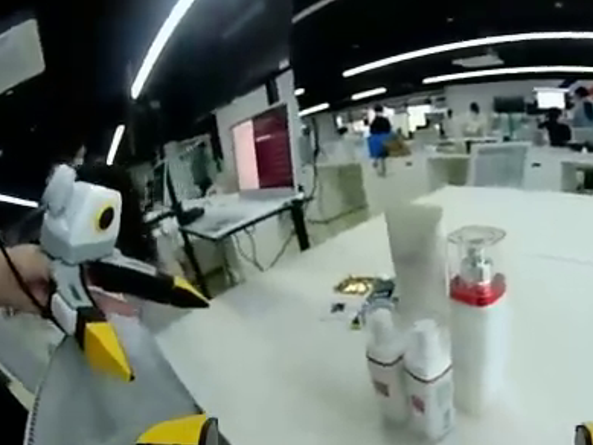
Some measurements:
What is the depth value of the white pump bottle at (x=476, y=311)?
I'd say 7.6 inches.
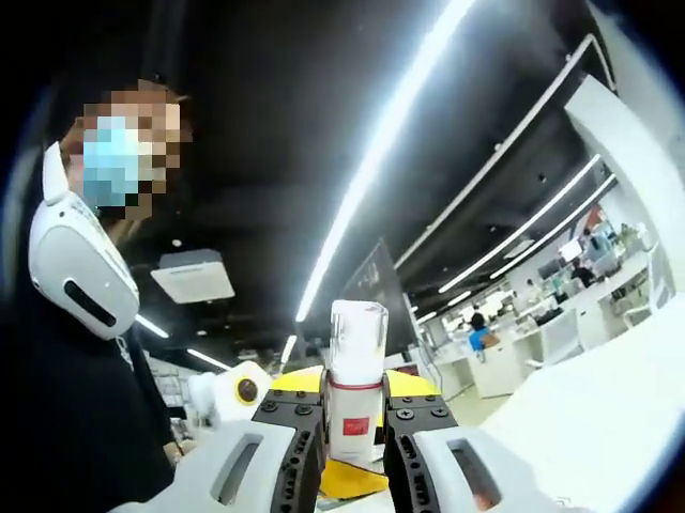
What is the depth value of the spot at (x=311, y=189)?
I'd say 88.4 inches.
